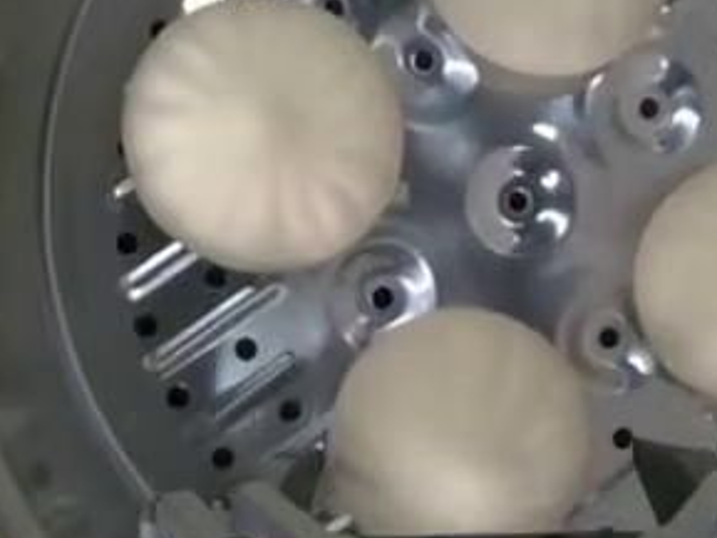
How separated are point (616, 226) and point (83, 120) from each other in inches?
6.36

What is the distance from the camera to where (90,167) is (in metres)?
0.253

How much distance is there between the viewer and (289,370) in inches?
9.92

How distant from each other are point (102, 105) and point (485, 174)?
11.5 centimetres

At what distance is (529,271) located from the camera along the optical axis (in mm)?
246

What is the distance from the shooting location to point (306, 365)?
0.825 ft

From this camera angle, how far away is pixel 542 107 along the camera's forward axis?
248mm

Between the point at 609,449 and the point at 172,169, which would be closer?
the point at 172,169

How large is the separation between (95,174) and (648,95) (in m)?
0.168

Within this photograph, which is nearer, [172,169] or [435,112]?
[172,169]

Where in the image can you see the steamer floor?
(517,202)

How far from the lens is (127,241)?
0.258m

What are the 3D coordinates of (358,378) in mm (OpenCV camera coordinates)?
(1, 33, 250)

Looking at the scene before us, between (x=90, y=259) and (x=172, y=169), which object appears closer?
(x=172, y=169)

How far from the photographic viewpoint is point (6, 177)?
22.4 cm

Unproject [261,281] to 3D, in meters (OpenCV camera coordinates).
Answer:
(-0.029, 0.004, 0.253)

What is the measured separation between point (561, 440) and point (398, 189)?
90mm

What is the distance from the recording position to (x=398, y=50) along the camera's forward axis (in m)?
0.252
